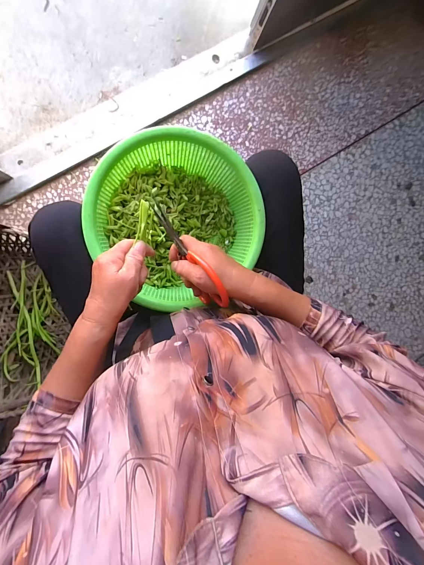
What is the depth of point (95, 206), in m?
0.421
